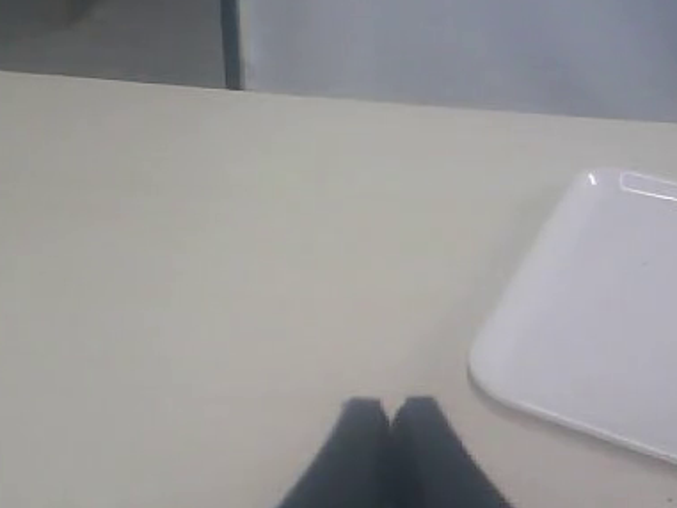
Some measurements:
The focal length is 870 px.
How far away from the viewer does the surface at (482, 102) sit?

around 36.5 inches

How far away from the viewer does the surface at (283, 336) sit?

around 16.9 inches

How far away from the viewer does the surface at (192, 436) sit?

around 14.8 inches

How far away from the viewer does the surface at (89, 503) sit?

around 13.6 inches

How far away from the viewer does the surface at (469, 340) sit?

around 16.9 inches

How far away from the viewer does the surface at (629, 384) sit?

around 15.8 inches

